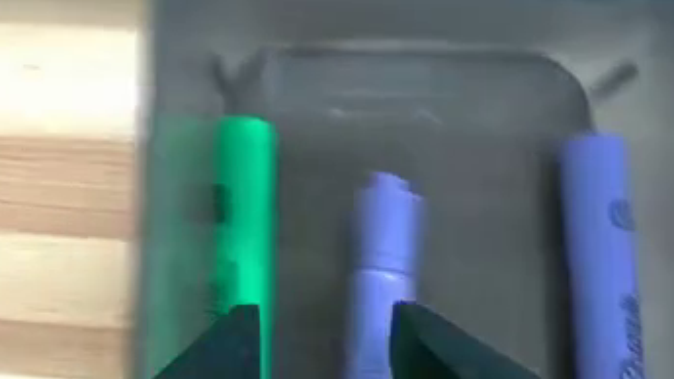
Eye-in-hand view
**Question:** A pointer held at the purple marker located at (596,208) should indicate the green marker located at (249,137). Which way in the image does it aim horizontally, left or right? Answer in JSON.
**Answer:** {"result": "left"}

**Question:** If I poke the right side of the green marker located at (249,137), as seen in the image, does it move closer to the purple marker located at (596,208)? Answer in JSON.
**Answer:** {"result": "no"}

